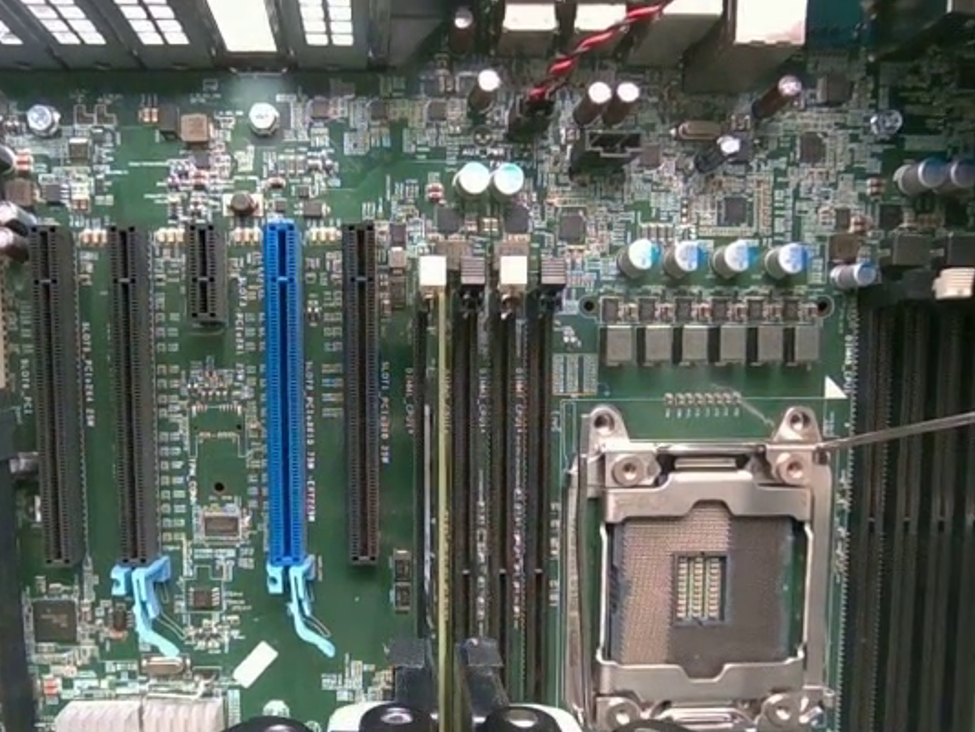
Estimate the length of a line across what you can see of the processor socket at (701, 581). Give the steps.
True span: about 7.0 cm
Edges: (588, 581), (827, 581)
Apparent span = 827 - 588 = 239 px
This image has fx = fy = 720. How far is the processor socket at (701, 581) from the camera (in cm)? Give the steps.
Distance = focal length * true span / apparent span = 720 * 7.0 / 239 = 21.1 cm
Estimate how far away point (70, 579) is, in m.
0.201
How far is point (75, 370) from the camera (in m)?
0.193
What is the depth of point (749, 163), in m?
0.198
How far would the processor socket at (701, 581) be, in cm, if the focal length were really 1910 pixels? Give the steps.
Distance = focal length * true span / apparent span = 1910 * 7.0 / 239 = 55.9 cm
